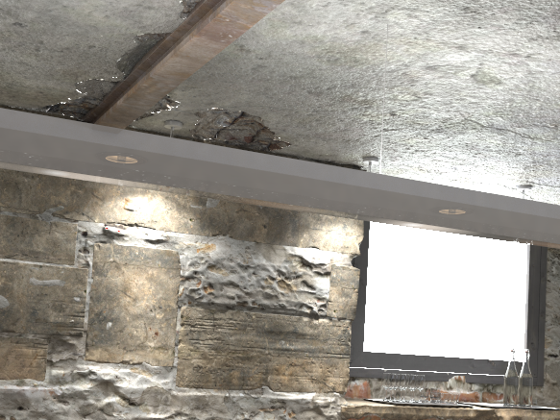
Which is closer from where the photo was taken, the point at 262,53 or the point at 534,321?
the point at 262,53

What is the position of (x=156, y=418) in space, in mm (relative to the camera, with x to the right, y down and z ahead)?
(-497, 835, 3375)

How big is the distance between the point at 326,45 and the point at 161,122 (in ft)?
3.66

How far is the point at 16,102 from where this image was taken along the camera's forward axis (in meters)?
3.26

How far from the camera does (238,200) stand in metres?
2.04

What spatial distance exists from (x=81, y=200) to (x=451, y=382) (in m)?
2.22

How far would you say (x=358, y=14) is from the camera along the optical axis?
2234 millimetres

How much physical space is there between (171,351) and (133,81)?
115 cm

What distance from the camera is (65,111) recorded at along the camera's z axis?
343 cm

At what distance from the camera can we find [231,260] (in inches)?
142

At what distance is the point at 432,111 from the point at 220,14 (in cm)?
118

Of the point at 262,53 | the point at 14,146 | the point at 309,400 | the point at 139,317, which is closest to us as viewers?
the point at 14,146

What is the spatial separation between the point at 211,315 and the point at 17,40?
1426mm

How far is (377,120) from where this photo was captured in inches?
125

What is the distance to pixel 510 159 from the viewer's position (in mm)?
3612

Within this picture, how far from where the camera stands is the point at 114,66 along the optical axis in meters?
2.77

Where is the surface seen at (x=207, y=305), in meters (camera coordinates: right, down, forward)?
(-0.30, 0.40, 3.54)

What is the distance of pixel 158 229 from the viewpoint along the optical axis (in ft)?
11.5

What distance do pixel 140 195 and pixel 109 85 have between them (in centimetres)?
59

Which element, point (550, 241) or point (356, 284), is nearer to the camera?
point (550, 241)

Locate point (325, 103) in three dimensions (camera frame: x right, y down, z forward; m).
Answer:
(0.16, -0.37, 3.01)

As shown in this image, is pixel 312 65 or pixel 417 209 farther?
pixel 312 65

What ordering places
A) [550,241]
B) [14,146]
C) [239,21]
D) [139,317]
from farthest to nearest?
[139,317] → [550,241] → [239,21] → [14,146]
